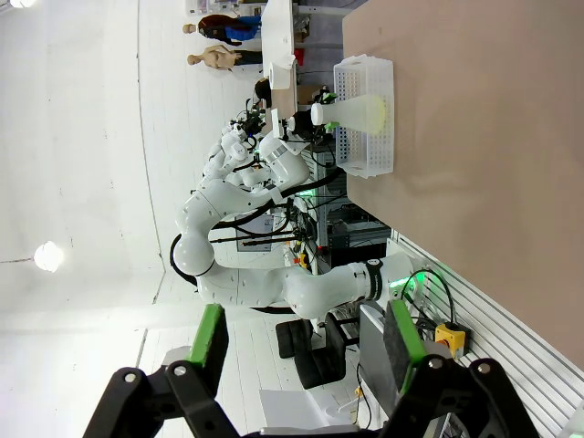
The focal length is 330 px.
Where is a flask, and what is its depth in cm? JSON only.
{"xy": [362, 111], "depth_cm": 73.4}
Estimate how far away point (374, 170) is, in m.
0.742
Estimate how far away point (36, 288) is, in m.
4.680
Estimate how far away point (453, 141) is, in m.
0.531
